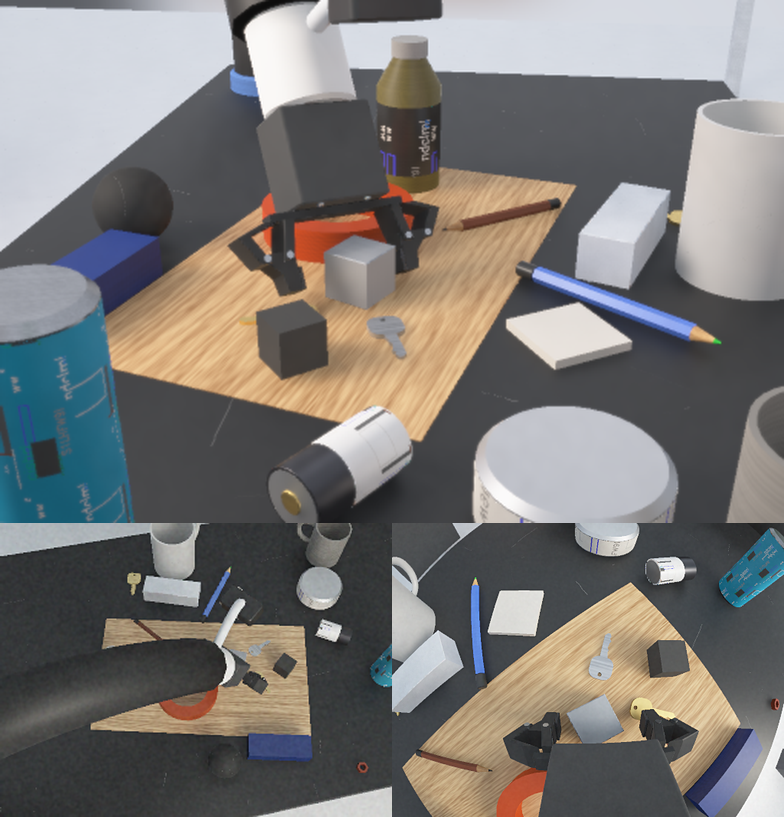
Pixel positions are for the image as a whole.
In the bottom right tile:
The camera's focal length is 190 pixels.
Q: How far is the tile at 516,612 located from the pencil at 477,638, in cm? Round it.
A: approximately 5 centimetres
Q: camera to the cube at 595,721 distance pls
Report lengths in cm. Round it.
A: approximately 14 centimetres
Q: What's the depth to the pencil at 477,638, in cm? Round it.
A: approximately 17 centimetres
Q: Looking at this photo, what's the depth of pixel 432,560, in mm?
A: approximately 939 millimetres
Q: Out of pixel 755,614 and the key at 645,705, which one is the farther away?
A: pixel 755,614
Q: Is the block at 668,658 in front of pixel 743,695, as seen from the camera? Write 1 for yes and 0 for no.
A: 1
